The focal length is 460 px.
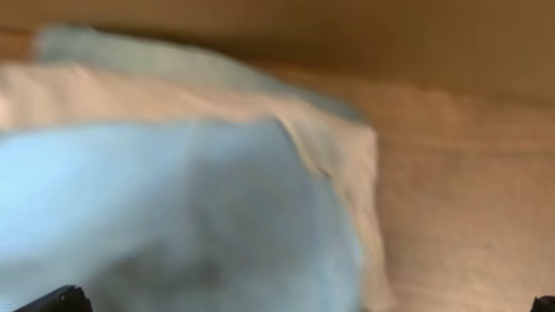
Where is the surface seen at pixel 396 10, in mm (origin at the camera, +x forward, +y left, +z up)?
(232, -62, 76)

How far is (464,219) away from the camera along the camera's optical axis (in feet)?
0.987

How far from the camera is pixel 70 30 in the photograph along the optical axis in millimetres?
348

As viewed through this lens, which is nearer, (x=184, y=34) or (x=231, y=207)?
(x=231, y=207)

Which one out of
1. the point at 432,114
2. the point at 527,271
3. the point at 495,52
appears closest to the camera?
the point at 495,52

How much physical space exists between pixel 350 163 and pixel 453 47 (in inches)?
3.56

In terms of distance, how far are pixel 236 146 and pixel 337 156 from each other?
6.5cm

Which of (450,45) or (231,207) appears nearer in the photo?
(231,207)

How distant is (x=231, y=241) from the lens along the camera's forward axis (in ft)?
0.652

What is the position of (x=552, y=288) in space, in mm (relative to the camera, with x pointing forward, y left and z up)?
(279, -177, -86)

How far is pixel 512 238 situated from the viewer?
0.292 metres

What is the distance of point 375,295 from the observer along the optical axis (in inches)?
9.83

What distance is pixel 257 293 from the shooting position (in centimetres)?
19.8

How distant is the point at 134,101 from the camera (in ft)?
0.918

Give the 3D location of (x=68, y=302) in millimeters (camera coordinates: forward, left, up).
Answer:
(92, 40, -28)

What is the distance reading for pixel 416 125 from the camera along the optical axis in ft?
1.066

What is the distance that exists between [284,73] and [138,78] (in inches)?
4.22

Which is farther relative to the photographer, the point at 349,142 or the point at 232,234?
the point at 349,142

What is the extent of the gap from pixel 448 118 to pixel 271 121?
16.0 centimetres

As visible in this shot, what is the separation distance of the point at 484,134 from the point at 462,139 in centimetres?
1.6

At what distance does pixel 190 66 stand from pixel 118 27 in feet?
0.236

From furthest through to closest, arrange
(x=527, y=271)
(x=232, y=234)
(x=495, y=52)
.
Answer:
(x=527, y=271) → (x=495, y=52) → (x=232, y=234)

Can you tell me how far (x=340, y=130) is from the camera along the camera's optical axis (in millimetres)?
254
